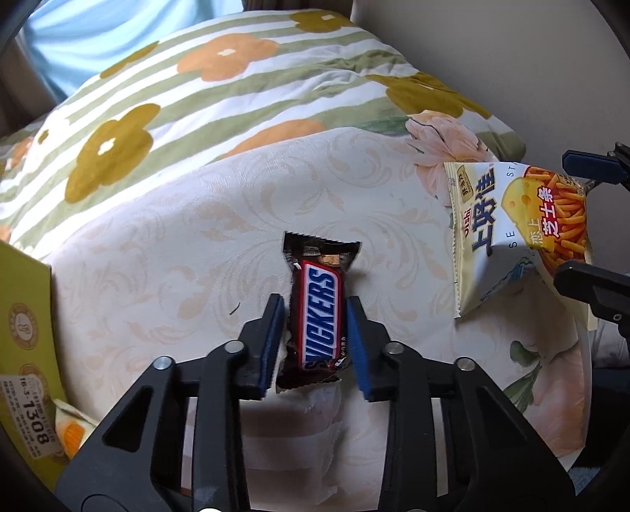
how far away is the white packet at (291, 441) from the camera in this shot Around 7.7 centimetres
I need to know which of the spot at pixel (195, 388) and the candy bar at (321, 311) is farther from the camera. The candy bar at (321, 311)
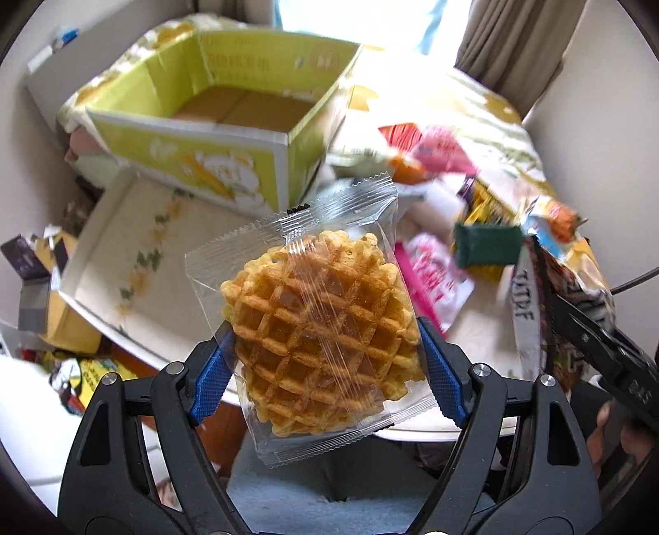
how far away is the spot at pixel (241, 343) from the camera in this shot Around 9.4 centimetres
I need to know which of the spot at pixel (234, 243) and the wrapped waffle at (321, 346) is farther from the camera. The spot at pixel (234, 243)
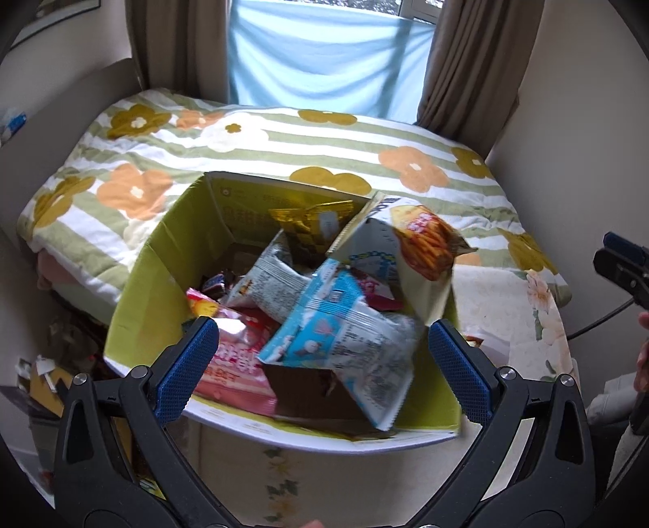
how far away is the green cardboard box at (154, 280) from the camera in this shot Around 21.3 centimetres
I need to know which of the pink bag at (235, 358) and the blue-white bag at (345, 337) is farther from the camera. The pink bag
